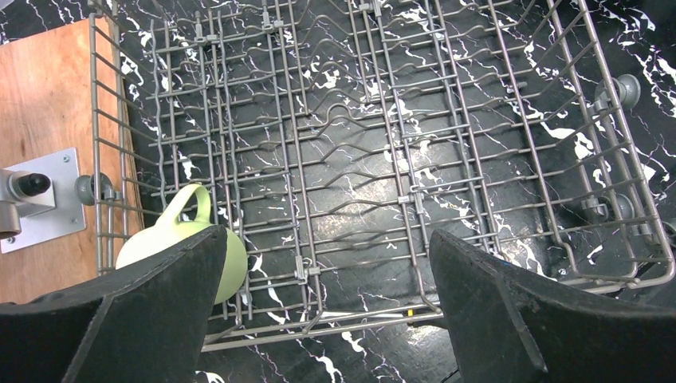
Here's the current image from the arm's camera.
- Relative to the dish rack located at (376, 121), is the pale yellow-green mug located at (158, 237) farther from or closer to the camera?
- Closer.
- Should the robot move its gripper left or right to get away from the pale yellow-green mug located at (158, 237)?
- Right.
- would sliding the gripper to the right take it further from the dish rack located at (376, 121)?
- No.
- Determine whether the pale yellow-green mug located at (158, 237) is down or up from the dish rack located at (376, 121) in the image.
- Down.
